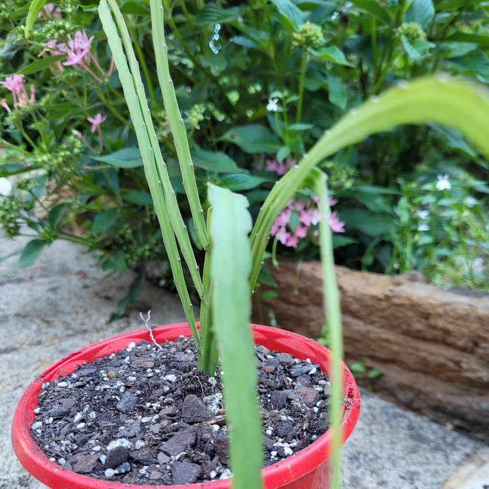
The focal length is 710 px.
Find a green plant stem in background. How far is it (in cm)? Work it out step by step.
Location: (302, 85)
Endpoints: (298, 122), (305, 49)
Size in the image = √((305 - 298)² + (122 - 49)²) = 73 px
Real size ≈ 6.0 cm
Distance = focal length · real size / size in the image = 710 · 6.0 / 73 = 58.4 cm
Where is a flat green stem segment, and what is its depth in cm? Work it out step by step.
Location: (207, 320)
Endpoints: (208, 373), (209, 208)
Size in the image = √((209 - 208)² + (373 - 208)²) = 165 px
Real size ≈ 9.8 cm
Distance = focal length · real size / size in the image = 710 · 9.8 / 165 = 42.2 cm
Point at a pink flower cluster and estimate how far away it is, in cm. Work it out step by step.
Location: (304, 222)
Endpoints: (270, 231), (335, 212)
Size in the image = √((335 - 270)² + (231 - 212)²) = 68 px
Real size ≈ 6.2 cm
Distance = focal length · real size / size in the image = 710 · 6.2 / 68 = 64.7 cm
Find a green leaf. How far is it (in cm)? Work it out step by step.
Location: (253, 139)
Endpoints: (225, 133), (281, 145)
Size in the image = √((281 - 225)² + (145 - 133)²) = 57 px
Real size ≈ 5.0 cm
Distance = focal length · real size / size in the image = 710 · 5.0 / 57 = 62.3 cm
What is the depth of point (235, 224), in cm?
33.1
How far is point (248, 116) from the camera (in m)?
0.712
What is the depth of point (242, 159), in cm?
68.3
